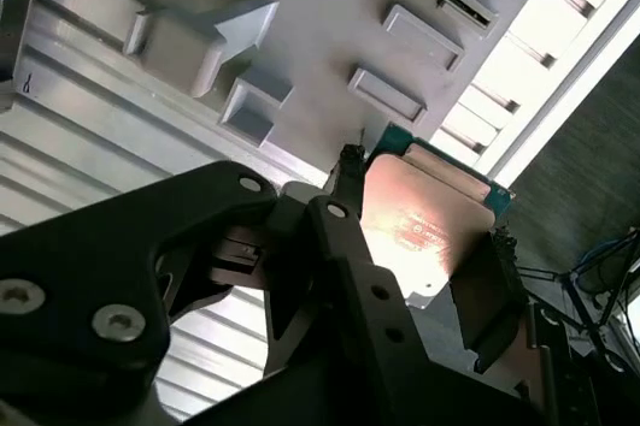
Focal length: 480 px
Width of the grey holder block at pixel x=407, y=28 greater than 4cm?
no
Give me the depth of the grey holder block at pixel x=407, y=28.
It's 318mm away.
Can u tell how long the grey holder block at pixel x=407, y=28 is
About 56mm, I think.
